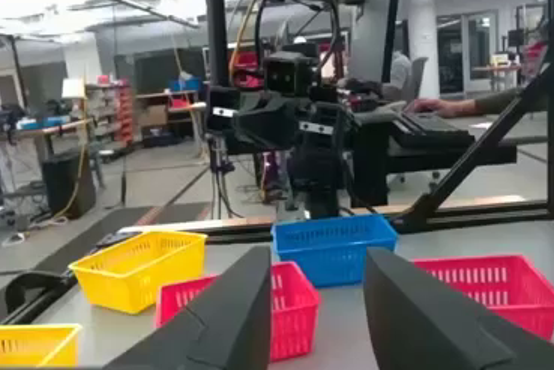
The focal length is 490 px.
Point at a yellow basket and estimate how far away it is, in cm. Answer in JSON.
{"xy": [108, 283], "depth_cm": 63.8}
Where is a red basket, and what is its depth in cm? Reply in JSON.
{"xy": [302, 312], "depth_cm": 48.1}
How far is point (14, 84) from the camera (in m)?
4.572
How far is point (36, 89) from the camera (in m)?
4.601
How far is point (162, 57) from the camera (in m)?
4.837
